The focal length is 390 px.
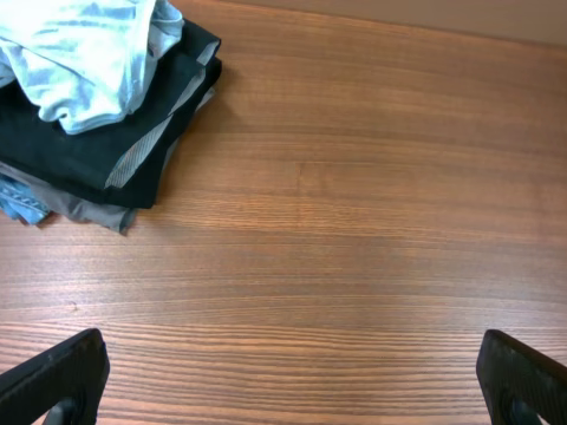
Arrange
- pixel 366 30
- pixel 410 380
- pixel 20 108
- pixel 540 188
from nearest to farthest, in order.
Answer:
pixel 20 108, pixel 410 380, pixel 540 188, pixel 366 30

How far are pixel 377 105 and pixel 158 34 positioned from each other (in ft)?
1.066

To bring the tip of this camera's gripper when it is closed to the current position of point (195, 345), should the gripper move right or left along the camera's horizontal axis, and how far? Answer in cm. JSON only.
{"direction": "left", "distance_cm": 10.2}

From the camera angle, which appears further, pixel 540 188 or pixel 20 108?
pixel 540 188

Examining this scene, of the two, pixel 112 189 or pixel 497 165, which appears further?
pixel 497 165

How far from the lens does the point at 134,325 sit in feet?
1.439

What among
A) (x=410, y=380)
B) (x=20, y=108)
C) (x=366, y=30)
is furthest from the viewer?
(x=366, y=30)

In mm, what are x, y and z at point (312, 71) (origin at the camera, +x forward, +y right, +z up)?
(591, 45, 218)

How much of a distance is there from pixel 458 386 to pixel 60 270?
496 millimetres

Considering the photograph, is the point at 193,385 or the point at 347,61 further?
the point at 347,61

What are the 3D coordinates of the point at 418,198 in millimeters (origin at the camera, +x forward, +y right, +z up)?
(541, 193, 19)

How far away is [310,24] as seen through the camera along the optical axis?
2.040ft

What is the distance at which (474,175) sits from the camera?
56.8 cm

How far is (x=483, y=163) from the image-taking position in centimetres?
57.7

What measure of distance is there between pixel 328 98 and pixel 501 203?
30.2 cm

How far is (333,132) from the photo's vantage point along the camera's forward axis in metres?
0.559

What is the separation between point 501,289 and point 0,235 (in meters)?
0.634

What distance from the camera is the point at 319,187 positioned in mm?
527

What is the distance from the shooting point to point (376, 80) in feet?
1.975

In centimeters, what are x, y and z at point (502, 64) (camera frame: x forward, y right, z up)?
(65.3, 38.3, 25.9)

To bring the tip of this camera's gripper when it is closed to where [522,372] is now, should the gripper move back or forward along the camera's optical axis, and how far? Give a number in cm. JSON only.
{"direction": "back", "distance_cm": 1.9}

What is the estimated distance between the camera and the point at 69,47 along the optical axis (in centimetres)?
37.6

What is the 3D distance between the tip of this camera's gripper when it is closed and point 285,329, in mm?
378

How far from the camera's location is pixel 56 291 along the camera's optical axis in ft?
1.442

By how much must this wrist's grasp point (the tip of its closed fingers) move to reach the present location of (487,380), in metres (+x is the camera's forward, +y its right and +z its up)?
(-0.005, 0.047, -0.007)

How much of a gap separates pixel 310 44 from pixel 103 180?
395 mm

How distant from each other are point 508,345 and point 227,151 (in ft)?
1.560
